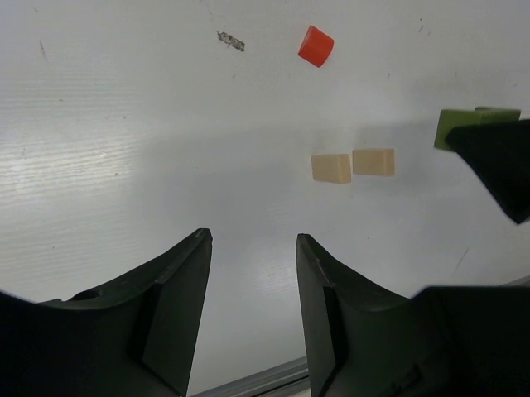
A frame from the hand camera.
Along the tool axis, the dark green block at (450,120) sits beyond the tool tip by 11.3 centimeters.
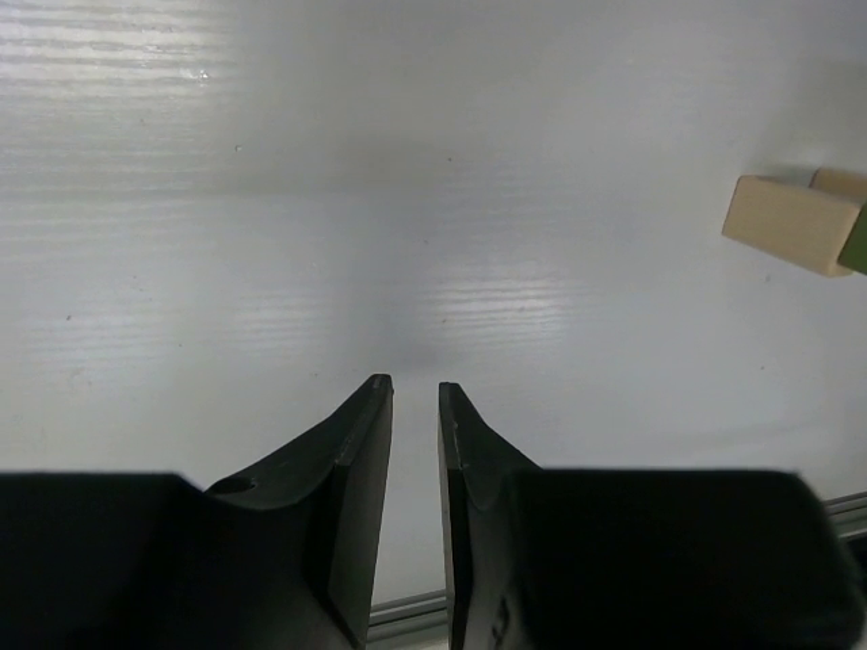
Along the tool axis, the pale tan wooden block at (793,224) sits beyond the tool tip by 10.0 centimeters.
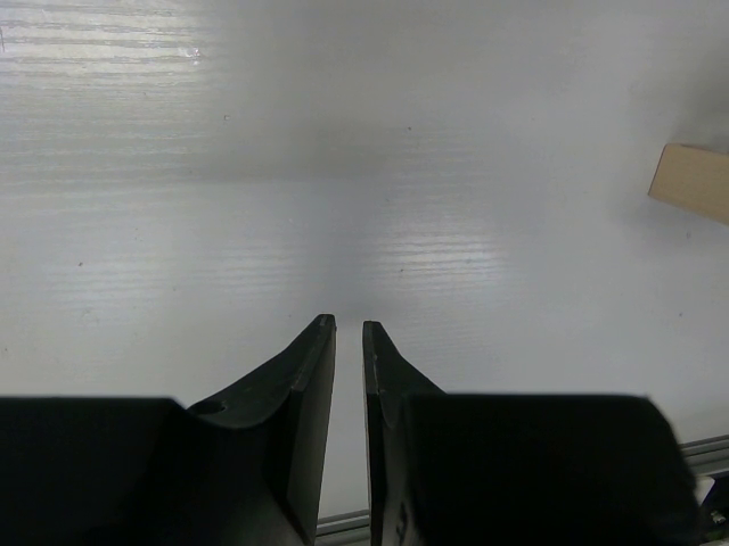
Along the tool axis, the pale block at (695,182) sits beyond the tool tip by 9.9 centimeters.
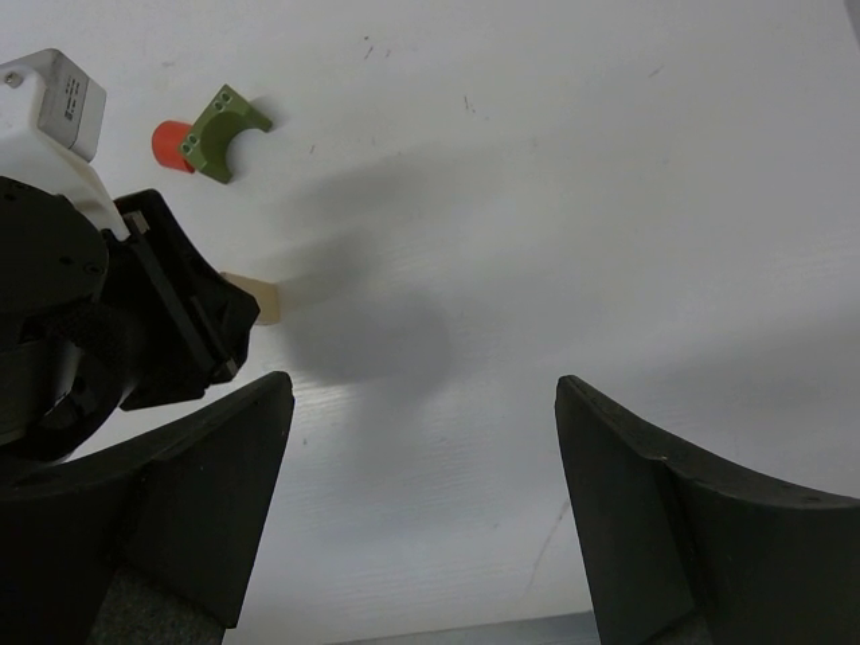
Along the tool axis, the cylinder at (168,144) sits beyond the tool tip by 26.8 centimeters.
